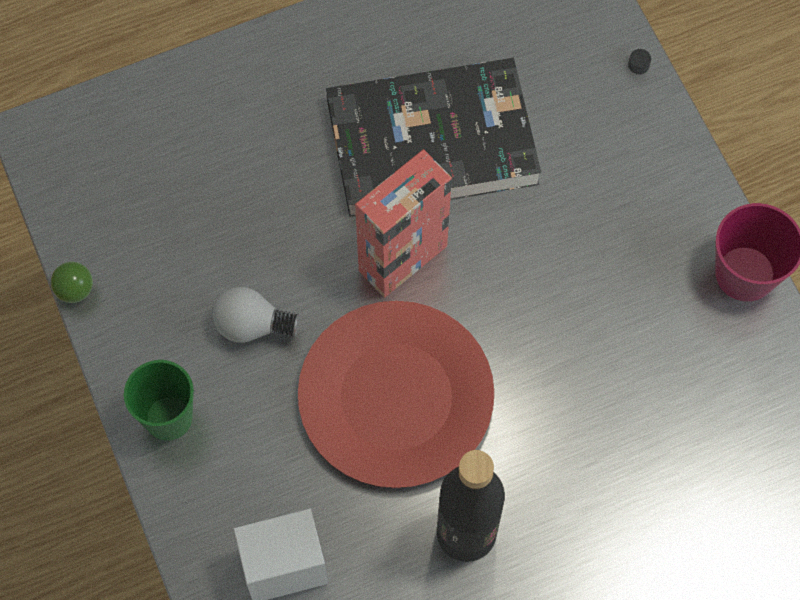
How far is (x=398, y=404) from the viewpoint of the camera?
1760 millimetres

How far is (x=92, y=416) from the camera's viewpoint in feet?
8.565

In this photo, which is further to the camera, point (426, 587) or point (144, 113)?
point (144, 113)

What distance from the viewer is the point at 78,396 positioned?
2.622 m

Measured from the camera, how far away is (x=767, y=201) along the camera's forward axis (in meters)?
2.745

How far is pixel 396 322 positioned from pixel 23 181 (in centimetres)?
43.3

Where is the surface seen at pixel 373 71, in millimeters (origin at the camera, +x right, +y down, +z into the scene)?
(-29, -251, 1906)

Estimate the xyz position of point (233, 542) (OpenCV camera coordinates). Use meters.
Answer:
(-0.164, 0.239, 1.711)

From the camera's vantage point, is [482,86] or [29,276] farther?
[29,276]

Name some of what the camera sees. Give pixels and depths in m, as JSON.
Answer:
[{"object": "book", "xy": [440, 121], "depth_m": 1.850}, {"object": "bulb", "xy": [251, 316], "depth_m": 1.744}]

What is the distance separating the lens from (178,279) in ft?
5.953

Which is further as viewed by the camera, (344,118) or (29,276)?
(29,276)

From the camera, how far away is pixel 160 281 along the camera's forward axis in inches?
71.40

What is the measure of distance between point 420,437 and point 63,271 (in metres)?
0.402

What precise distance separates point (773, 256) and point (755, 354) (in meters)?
0.107

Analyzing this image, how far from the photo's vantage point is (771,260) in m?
1.814

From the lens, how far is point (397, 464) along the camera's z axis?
1.730m

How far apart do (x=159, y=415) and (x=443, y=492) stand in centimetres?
33.9
